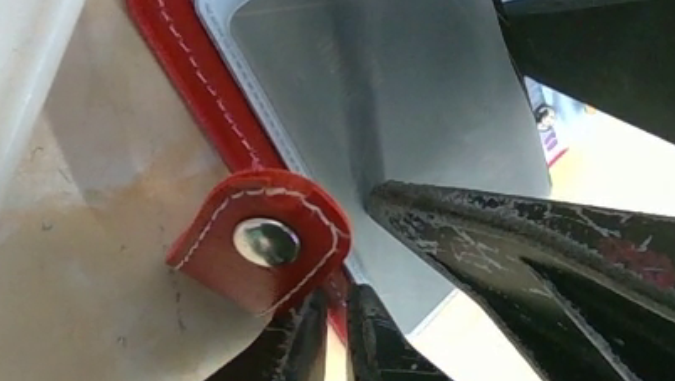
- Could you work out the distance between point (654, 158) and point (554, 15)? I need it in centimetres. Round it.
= 9
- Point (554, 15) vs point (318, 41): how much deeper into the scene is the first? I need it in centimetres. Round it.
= 2
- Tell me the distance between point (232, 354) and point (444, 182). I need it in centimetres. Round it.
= 7
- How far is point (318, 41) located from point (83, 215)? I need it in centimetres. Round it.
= 5
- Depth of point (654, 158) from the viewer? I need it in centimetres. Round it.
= 21
